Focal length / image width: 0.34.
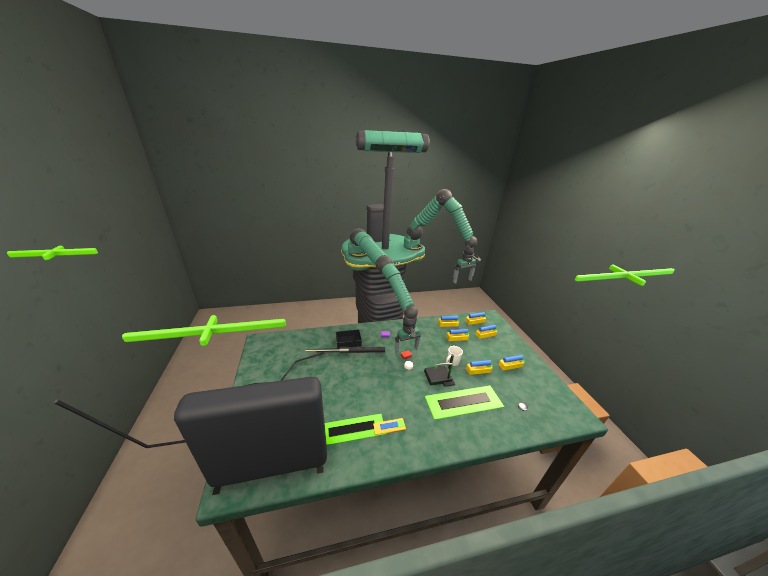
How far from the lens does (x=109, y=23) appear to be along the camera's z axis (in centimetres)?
198.2

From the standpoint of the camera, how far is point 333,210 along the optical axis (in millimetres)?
2976

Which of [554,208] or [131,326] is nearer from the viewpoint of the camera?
[131,326]

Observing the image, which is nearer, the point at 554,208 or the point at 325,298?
the point at 554,208

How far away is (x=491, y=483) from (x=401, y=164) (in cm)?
276.4

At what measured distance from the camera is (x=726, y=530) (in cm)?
63.1

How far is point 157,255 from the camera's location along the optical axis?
2461mm

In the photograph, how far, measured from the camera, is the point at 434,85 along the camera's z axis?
2.601 m

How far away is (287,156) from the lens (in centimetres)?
263.2

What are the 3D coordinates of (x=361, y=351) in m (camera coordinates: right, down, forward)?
(-0.128, 0.362, 1.621)

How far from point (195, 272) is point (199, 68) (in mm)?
1812

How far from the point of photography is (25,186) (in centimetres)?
138.0

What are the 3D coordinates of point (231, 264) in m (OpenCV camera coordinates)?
(-1.624, -0.250, 3.029)

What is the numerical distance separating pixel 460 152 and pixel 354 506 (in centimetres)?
313.3

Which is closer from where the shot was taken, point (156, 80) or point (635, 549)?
point (635, 549)

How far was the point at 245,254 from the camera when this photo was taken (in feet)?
9.869

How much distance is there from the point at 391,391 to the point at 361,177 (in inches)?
86.58

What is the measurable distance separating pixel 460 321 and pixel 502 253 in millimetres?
1828

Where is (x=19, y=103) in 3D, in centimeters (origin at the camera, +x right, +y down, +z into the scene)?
(-176.9, -89.5, 138.1)

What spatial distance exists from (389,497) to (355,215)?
2463 mm

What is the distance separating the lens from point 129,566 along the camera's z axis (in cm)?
139.5

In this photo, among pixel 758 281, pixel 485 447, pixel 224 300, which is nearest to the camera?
pixel 485 447

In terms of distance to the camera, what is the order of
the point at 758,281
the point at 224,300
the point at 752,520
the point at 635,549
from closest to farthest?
the point at 635,549, the point at 752,520, the point at 758,281, the point at 224,300
